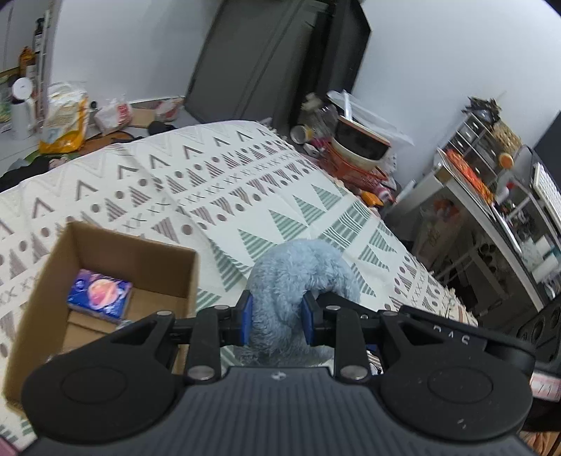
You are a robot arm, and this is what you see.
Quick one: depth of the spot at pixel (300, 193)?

~54.5 centimeters.

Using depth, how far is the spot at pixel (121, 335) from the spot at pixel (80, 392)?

~3.2 centimeters.

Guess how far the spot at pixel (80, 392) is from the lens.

~4.1 centimeters.

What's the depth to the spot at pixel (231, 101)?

~129.5 centimeters.

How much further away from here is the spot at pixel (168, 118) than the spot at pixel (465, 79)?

~64.5 centimeters.

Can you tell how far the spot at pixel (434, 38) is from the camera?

~63.4 centimeters.

